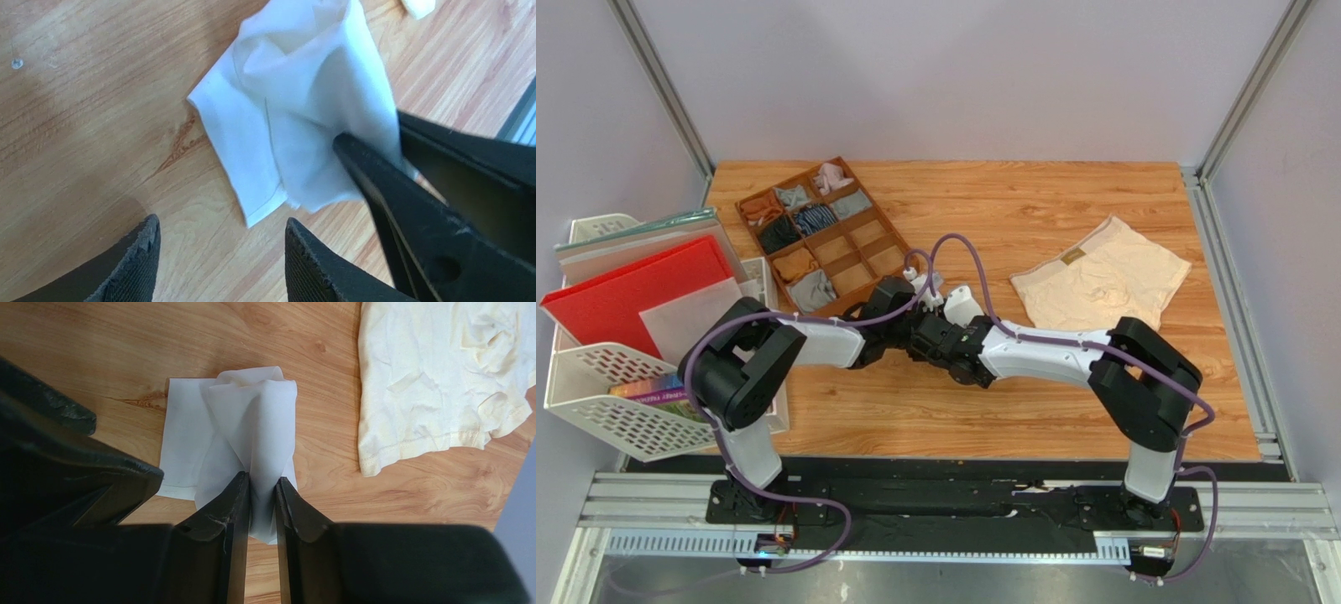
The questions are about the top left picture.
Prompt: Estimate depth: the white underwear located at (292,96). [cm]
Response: Around 16.3 centimetres

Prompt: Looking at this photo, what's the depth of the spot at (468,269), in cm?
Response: Around 11.0 centimetres

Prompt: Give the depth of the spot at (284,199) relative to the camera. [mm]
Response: Around 198 millimetres

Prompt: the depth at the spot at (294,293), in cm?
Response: Around 12.6 centimetres

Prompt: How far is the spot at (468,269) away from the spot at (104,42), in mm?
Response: Around 115 millimetres

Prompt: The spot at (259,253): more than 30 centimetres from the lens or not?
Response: No

